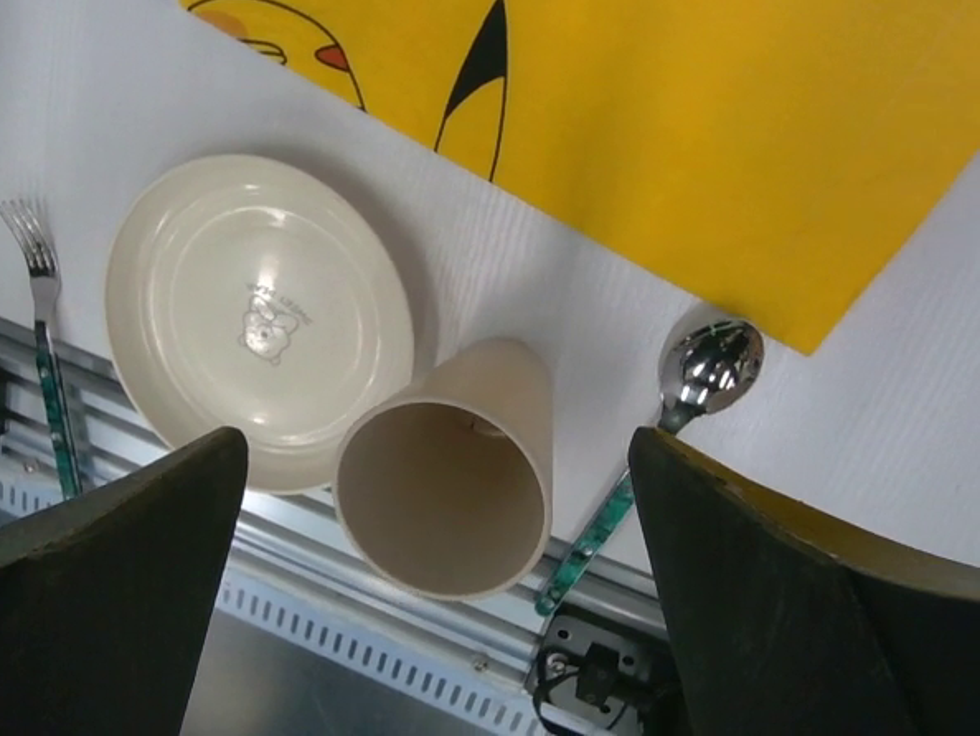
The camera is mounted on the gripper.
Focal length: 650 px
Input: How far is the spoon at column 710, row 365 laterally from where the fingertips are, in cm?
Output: Right by 12.6 centimeters.
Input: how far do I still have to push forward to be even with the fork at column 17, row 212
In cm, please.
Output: 25.5 centimeters.
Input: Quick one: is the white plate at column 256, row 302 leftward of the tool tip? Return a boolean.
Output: True
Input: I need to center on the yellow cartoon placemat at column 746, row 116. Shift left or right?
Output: Right.
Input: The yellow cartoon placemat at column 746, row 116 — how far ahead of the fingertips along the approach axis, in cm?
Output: 18.8 centimeters.
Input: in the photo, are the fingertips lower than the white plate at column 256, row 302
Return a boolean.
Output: True.
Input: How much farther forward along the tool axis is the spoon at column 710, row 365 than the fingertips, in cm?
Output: 10.8 centimeters.
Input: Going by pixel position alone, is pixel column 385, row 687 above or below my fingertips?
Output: Below.
